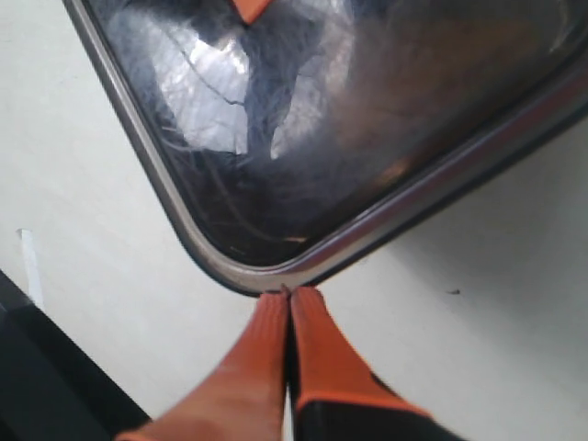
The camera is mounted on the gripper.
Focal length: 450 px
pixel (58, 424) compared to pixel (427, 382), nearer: pixel (427, 382)
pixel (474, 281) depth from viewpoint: 176 mm
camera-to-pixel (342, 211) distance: 120 mm
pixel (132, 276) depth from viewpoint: 306 mm
